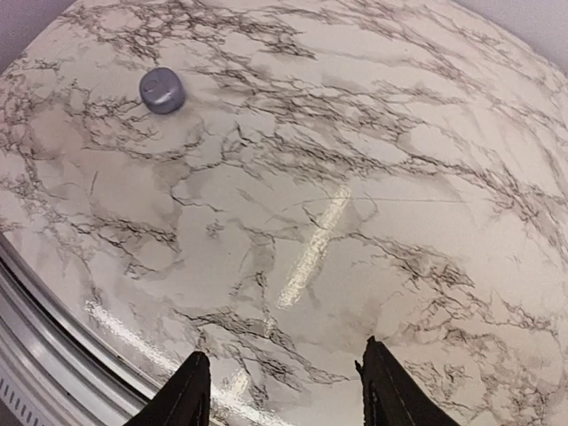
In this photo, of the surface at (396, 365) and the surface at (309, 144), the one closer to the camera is the surface at (396, 365).
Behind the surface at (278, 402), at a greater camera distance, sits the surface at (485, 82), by 11.7 cm.
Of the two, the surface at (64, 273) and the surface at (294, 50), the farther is the surface at (294, 50).
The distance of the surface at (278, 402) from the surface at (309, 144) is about 23.9 cm.
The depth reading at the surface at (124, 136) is 30.8 cm.
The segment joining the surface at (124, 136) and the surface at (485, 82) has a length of 47.3 cm.
